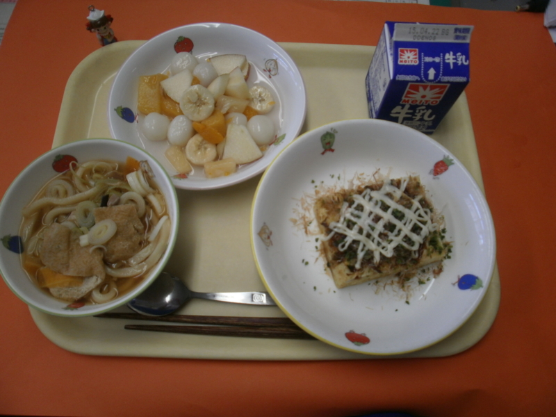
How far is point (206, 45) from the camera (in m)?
0.342
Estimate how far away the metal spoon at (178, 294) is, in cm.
32.0
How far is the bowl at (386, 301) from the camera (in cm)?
32.5
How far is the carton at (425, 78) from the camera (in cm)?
34.1
